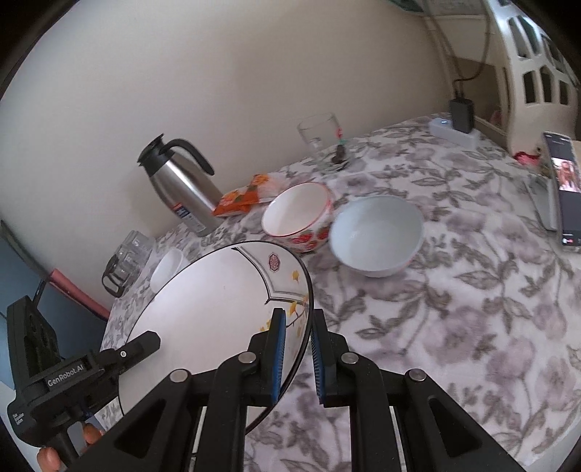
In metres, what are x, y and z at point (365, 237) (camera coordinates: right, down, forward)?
(0.094, -0.024, 0.285)

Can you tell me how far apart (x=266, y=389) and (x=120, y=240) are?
1.02 m

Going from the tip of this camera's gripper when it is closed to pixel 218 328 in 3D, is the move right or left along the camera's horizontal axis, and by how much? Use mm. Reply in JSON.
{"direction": "left", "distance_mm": 64}

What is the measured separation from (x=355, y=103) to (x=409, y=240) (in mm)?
424

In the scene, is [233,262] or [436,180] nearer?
[233,262]

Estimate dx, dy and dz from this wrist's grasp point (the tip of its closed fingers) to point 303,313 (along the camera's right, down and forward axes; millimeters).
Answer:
(4, -2, 3)

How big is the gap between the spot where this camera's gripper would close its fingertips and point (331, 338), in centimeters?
4.0

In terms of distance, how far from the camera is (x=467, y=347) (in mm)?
164

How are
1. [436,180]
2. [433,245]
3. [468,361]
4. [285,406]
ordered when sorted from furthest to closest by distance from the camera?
[436,180], [433,245], [285,406], [468,361]

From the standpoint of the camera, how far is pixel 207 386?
66mm

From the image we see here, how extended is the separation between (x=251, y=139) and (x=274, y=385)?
0.59m

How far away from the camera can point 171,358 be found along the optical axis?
0.17 m

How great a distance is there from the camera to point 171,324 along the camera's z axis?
0.18m

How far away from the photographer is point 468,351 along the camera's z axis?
161 mm

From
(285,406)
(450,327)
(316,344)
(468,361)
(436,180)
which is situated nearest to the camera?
(316,344)

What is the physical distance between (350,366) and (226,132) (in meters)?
0.60

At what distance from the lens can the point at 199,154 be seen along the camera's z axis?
41.7 cm

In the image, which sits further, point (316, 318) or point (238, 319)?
point (238, 319)

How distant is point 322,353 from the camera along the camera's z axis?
0.08 meters

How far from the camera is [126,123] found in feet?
1.40

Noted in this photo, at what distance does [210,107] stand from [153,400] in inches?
23.83

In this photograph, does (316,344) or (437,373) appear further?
(437,373)

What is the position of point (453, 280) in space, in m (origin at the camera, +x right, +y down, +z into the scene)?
(0.184, 0.028, 0.210)

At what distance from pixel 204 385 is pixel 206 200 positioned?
0.49 meters

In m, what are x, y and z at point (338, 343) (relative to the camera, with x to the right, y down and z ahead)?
(0.019, 0.037, 0.089)

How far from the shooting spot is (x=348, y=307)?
260mm

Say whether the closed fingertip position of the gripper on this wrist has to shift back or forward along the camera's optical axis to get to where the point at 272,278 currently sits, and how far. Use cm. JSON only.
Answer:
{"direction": "forward", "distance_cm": 3.8}
